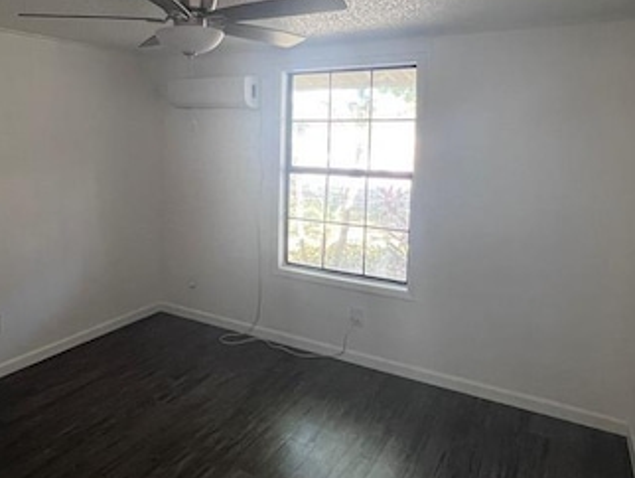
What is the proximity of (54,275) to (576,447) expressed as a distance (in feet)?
11.1

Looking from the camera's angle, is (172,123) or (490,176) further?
(172,123)

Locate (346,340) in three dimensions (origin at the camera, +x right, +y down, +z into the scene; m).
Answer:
(0.17, 0.71, 3.77)

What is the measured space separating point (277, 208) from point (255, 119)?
2.38ft

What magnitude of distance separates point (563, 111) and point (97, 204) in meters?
3.24

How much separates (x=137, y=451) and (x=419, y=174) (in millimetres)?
2350

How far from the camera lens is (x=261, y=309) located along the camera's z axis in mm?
4034

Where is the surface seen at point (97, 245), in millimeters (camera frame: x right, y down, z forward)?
(-1777, 42, 3715)

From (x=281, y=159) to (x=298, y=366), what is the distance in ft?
5.02

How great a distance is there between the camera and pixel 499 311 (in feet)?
10.8

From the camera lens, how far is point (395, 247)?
361 cm

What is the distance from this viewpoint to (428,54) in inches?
125

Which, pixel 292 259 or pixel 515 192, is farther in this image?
pixel 292 259

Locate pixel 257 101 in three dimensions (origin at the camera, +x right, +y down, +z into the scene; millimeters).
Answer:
(-490, -1091, 3684)

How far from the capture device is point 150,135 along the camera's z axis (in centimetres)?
404

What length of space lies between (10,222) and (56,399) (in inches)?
46.5

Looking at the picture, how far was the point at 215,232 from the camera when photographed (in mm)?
4110

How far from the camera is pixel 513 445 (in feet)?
9.64

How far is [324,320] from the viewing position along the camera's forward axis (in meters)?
3.82

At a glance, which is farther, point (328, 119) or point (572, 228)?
point (328, 119)

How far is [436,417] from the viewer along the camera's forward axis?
3.14 m
